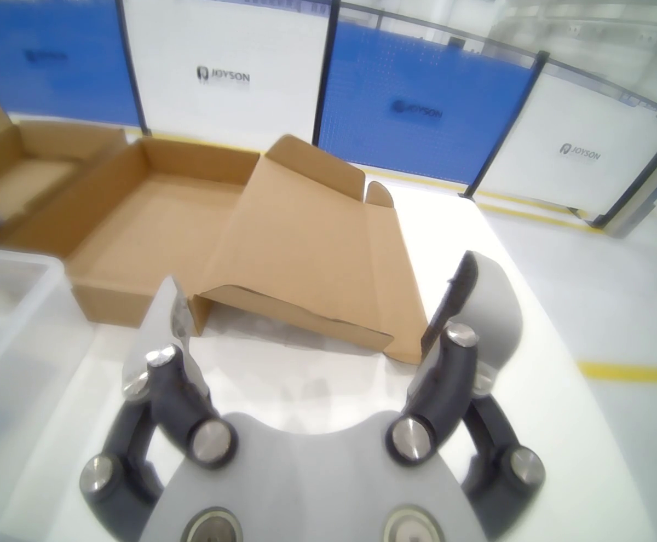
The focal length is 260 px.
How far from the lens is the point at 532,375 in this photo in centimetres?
32.4

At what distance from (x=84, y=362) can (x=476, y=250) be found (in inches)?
22.50

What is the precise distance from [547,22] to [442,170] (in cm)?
123.2

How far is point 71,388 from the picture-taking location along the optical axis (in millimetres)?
219

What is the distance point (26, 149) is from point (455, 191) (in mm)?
2866

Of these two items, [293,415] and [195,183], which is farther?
[195,183]

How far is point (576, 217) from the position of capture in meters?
2.829

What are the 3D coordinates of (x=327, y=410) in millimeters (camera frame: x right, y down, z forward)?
(-3, 133, 253)

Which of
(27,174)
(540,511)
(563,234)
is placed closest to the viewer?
(540,511)

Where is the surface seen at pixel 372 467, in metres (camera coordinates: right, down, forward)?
(0.009, 0.041, 0.055)

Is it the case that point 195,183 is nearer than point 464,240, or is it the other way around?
point 195,183

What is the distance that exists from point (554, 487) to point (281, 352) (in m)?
0.298

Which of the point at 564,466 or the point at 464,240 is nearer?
the point at 564,466

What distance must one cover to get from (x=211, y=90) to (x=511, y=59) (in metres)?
2.290

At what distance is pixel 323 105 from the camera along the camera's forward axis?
2.024m

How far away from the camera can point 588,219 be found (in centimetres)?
283.6

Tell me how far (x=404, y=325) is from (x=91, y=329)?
347 millimetres

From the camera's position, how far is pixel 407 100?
1990 millimetres

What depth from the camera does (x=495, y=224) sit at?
2.328 metres

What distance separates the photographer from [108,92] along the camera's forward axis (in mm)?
1951

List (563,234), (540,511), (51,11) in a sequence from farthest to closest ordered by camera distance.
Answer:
(563,234)
(51,11)
(540,511)

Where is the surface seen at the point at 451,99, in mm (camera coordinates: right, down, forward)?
(949, -1328, 1990)

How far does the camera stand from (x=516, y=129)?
2176 mm
